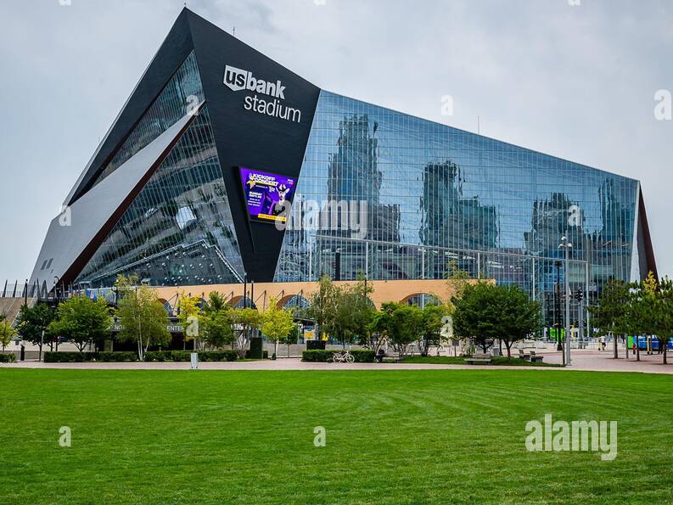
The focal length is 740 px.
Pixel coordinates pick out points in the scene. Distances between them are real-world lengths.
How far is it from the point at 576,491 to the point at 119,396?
16.8 m

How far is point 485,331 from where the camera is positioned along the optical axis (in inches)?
1994

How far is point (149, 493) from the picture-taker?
370 inches

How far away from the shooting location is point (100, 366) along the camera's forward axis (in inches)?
1743

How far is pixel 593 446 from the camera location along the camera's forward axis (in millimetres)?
13262

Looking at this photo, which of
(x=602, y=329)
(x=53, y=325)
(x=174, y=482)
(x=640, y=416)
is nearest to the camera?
(x=174, y=482)

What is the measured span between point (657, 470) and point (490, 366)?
1371 inches

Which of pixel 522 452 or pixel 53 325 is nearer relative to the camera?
pixel 522 452

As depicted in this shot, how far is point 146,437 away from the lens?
14264 millimetres

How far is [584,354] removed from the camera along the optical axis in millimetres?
69775

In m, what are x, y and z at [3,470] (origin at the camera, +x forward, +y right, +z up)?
(10.87, -4.94, -3.24)

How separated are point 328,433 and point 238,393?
9.76m

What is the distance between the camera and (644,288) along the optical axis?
202ft

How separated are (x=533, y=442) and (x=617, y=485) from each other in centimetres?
369

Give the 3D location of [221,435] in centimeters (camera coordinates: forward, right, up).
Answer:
(1444, -225, -360)

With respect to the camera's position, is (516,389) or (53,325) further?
(53,325)

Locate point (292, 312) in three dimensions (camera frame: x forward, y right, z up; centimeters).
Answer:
(6509, -390, -533)

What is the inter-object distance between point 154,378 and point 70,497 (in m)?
23.5

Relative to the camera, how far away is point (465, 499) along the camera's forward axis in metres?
9.18

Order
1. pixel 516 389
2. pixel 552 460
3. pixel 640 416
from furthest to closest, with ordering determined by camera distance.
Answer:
pixel 516 389 → pixel 640 416 → pixel 552 460

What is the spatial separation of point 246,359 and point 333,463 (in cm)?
4302

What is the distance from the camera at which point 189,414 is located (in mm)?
18092
